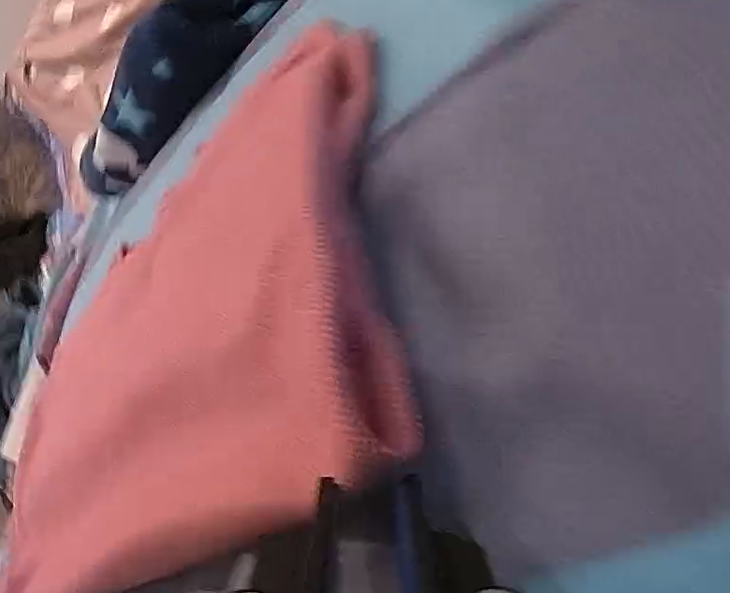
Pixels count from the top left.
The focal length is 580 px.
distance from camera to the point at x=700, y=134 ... 12.2cm
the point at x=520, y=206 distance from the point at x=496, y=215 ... 0.8cm
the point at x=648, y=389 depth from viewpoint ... 10.7cm
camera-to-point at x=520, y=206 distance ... 15.5cm
